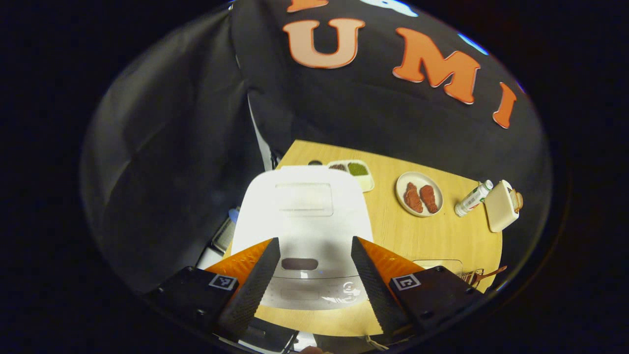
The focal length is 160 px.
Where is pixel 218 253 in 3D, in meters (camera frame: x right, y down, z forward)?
(-0.623, 0.551, 0.771)

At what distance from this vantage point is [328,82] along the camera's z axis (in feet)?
1.74

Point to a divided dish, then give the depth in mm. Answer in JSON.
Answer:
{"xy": [355, 170], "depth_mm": 563}

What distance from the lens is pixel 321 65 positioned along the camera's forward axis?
1.547ft

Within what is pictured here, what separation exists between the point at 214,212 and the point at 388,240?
924 millimetres

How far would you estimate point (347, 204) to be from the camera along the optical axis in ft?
0.91

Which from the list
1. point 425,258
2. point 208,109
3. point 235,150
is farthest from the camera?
point 235,150

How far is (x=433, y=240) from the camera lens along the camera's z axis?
0.35 meters

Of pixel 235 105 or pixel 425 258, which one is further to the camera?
pixel 235 105

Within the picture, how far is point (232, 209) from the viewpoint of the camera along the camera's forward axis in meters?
0.99

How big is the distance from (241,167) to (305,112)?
0.57 m

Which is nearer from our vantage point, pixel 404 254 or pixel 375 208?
pixel 404 254

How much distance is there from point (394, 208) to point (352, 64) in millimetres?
607

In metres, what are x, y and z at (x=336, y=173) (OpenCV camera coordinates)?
(0.046, -0.013, 0.323)

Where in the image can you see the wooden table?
(442, 241)

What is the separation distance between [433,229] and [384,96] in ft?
1.88

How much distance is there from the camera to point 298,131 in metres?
0.83

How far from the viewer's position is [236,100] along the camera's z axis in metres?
0.66

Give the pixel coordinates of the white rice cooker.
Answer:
(304, 216)

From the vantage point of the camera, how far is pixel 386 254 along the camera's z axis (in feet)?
0.34
